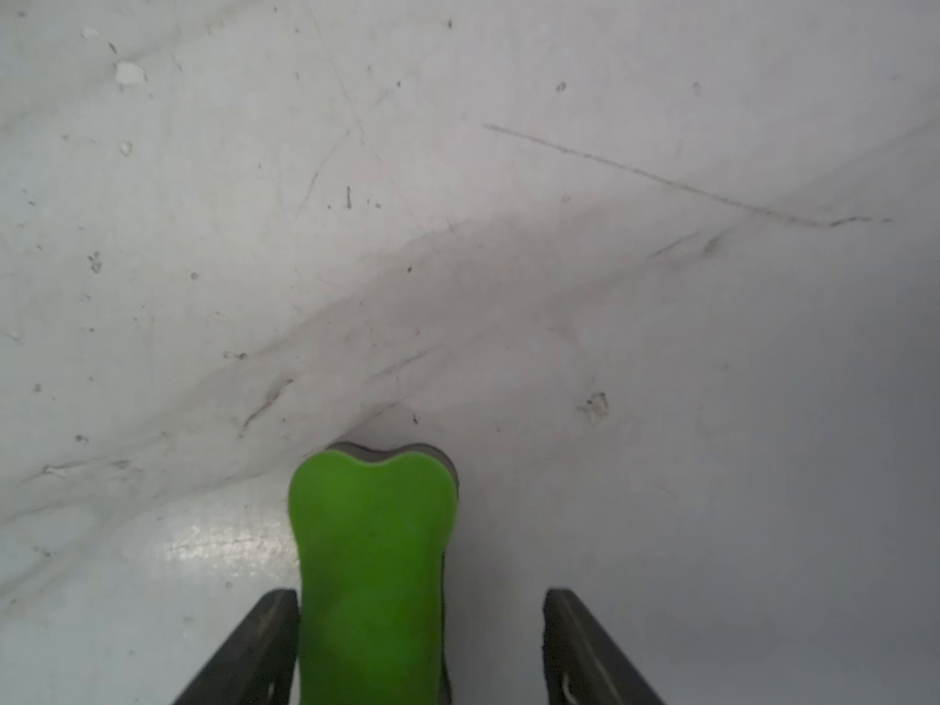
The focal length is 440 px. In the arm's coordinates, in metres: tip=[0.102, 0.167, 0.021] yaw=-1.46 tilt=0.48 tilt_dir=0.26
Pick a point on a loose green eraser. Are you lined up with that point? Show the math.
Loose green eraser: pixel (372, 583)
Spot straight below the gripper: (422, 614)
Offset right in the image ≈ -0.009 m
Offset up in the image ≈ 0.010 m
Image right, in the arm's axes = (cos(yaw), sin(yaw)) = (cos(-1.46), sin(-1.46)) = (0.111, -0.994)
Image up, in the arm's axes = (-sin(yaw), cos(yaw)) = (0.994, 0.111)
Move = offset right · image right + offset up · image up = -0.009 · (0.111, -0.994) + 0.010 · (0.994, 0.111) = (0.009, 0.010) m
Goal = tip + move = (0.102, 0.167) + (0.009, 0.010) = (0.111, 0.177) m
Distance to move = √(0.009² + 0.010²) = 0.013 m
Lined up (within 0.02 m)? 0.013 < 0.02, so yes
